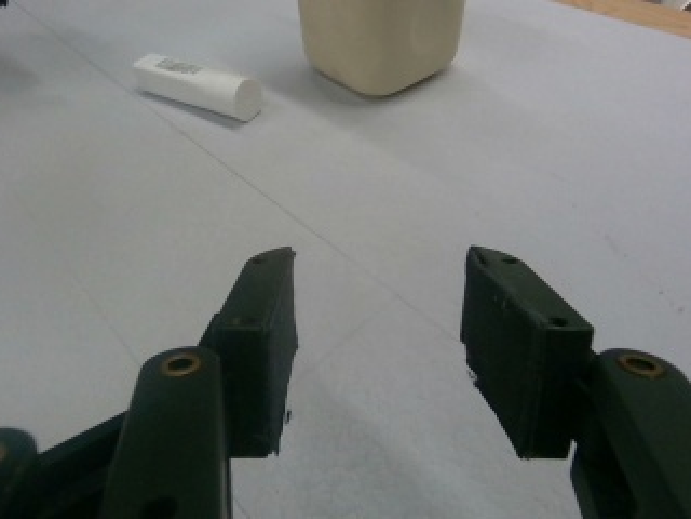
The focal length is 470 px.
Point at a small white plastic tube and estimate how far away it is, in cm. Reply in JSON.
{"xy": [217, 91], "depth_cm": 26.8}
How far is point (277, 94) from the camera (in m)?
0.299
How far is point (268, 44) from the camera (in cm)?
34.7
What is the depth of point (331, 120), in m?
0.276
